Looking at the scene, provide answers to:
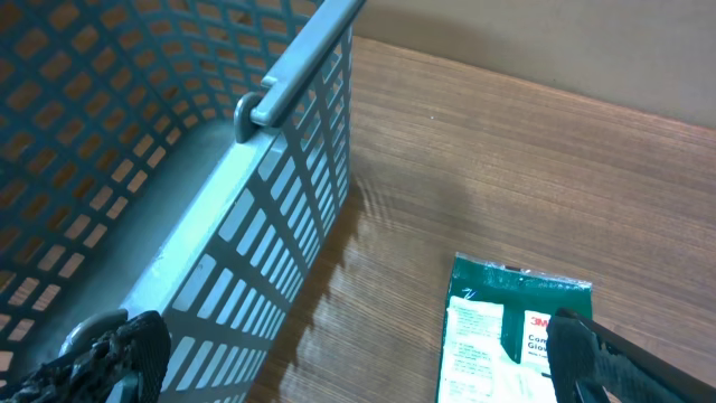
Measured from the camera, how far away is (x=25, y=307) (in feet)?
1.149

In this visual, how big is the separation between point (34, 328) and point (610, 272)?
0.596 m

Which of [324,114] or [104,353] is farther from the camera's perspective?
[324,114]

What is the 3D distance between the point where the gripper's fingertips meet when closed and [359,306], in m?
0.300

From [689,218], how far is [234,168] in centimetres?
47.8

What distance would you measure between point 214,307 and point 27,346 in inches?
12.73

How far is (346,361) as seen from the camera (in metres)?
0.362

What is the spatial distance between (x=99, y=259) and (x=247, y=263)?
0.301 meters

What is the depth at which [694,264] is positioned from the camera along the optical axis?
36.9cm

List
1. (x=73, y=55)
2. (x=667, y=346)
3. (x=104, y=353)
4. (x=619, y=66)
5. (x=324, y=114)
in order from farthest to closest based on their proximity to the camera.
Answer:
(x=619, y=66) → (x=667, y=346) → (x=73, y=55) → (x=324, y=114) → (x=104, y=353)

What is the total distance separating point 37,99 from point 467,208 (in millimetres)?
424

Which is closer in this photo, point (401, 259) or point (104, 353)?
point (104, 353)

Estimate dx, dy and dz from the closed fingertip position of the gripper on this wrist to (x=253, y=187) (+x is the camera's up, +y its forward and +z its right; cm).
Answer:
(4.1, 8.9, -5.3)

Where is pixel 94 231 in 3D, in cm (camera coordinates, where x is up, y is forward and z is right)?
(-3.3, 41.2, -30.3)

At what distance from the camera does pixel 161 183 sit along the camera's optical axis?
0.445m

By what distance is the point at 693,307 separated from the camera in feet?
1.151

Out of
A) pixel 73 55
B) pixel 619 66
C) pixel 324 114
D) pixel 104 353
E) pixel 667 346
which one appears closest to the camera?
pixel 104 353

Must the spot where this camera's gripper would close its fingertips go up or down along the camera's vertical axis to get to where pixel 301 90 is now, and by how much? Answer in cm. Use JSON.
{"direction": "up", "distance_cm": 8.4}

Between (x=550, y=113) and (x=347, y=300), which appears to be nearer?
(x=347, y=300)

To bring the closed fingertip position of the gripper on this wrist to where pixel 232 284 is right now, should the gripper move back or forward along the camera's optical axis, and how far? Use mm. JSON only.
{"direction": "forward", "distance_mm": 104}

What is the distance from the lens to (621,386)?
2.72 inches

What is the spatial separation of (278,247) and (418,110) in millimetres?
324

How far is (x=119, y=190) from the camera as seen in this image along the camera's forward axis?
409 millimetres

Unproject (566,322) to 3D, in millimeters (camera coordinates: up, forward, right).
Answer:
(-28, 84, 48)

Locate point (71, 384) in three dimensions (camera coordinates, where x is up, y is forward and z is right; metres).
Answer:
(-0.031, 0.062, -0.050)

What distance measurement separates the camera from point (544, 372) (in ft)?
1.081

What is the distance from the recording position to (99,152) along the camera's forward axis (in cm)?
36.9
